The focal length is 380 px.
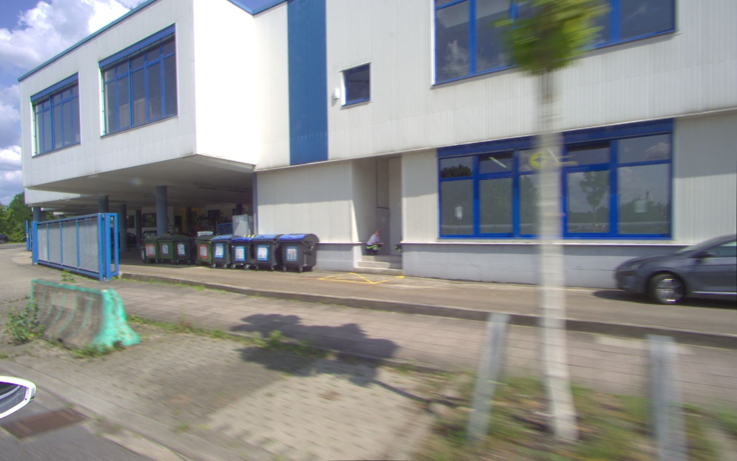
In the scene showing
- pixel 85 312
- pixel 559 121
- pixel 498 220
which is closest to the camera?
pixel 559 121

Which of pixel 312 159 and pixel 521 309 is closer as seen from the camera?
pixel 521 309

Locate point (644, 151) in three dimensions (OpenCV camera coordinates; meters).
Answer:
(10.83, -3.23, 14.83)

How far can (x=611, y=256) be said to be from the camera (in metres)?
9.99

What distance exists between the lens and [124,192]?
26861 millimetres

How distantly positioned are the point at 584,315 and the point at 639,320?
2.69ft

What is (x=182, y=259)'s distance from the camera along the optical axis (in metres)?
18.5

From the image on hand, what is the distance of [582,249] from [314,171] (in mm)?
9892

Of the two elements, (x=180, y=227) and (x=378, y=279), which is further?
(x=180, y=227)

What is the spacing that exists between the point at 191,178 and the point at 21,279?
367 inches

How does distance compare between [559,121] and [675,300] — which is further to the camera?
[675,300]

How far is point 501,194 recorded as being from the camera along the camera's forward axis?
1155 centimetres

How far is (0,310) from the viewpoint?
7924 millimetres

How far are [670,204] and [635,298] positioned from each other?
8.71 feet

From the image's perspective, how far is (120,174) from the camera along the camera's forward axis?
758 inches

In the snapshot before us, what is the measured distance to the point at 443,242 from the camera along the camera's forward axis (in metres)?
12.4

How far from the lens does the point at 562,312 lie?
709 cm

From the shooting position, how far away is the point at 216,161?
14938 millimetres

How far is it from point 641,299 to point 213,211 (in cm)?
4204

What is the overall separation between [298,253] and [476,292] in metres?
7.24

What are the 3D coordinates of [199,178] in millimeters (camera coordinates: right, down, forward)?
(-9401, -3139, 20938)

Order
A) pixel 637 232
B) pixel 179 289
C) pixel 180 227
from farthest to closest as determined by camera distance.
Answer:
1. pixel 180 227
2. pixel 637 232
3. pixel 179 289

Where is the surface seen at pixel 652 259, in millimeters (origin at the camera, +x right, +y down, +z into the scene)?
(6110, 452, 8126)
